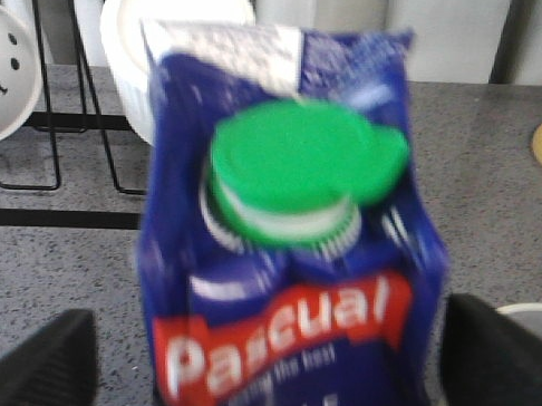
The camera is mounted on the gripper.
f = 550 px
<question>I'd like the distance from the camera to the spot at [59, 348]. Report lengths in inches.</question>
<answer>3.5 in</answer>
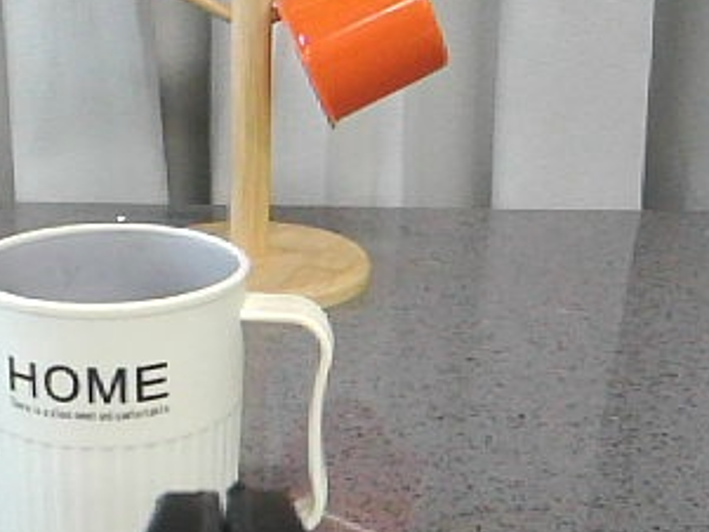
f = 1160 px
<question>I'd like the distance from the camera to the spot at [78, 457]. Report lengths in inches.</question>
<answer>12.2 in</answer>
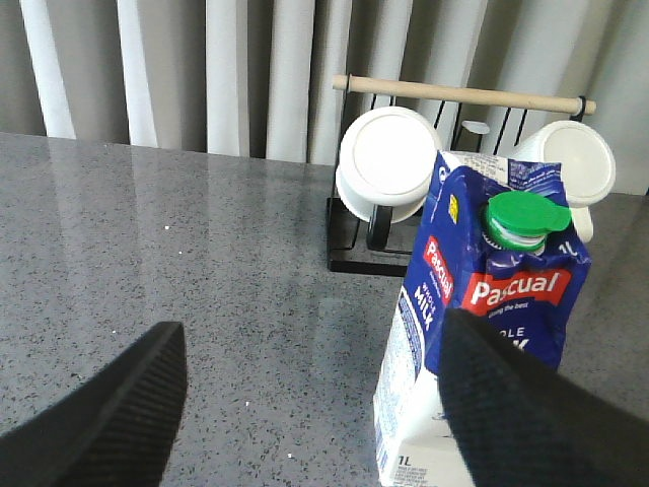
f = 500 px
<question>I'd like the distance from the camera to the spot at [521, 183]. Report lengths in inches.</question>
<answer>10.1 in</answer>
